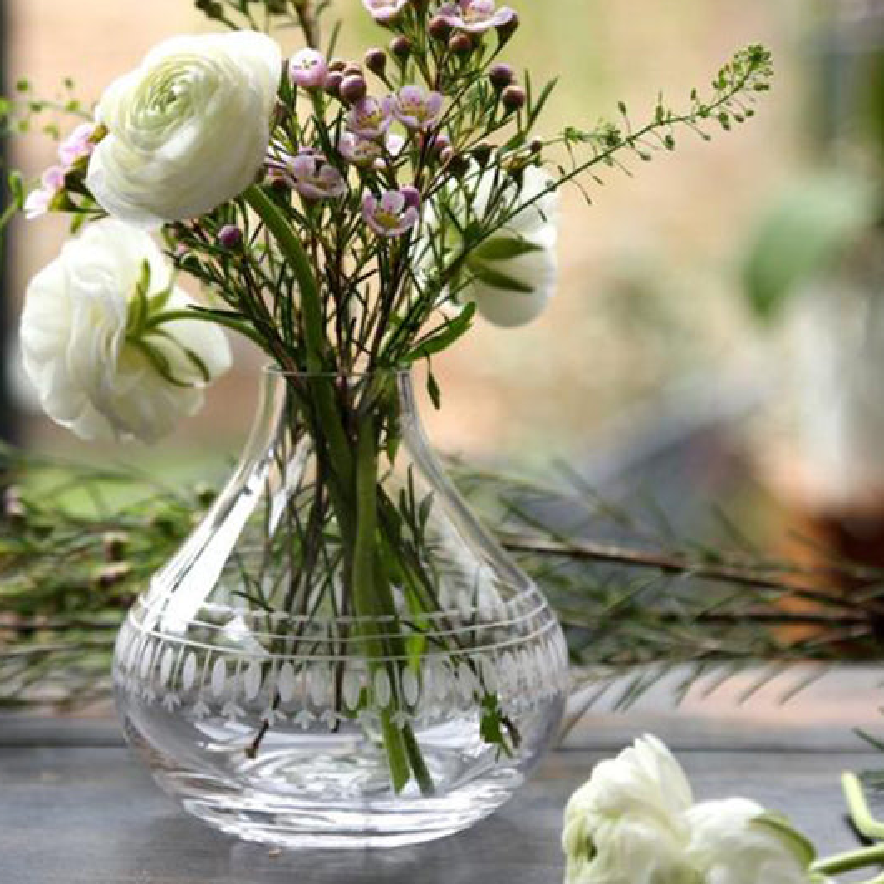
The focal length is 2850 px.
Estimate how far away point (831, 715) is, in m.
1.00
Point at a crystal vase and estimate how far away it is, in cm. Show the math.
Location: (339, 637)
Endpoints: (329, 378), (349, 846)
Size in the image = √((349 - 329)² + (846 - 378)²) = 468 px
True size ≈ 13.5 cm
Depth = focal length × true size / size in the image = 2850 × 13.5 / 468 = 82.2 cm
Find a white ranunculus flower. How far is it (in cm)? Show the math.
Location: (102, 344)
Endpoints: (67, 243), (160, 436)
Size in the image = √((160 - 67)² + (436 - 243)²) = 214 px
True size ≈ 6.3 cm
Depth = focal length × true size / size in the image = 2850 × 6.3 / 214 = 83.9 cm
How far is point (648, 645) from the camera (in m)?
0.97
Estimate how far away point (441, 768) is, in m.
0.82
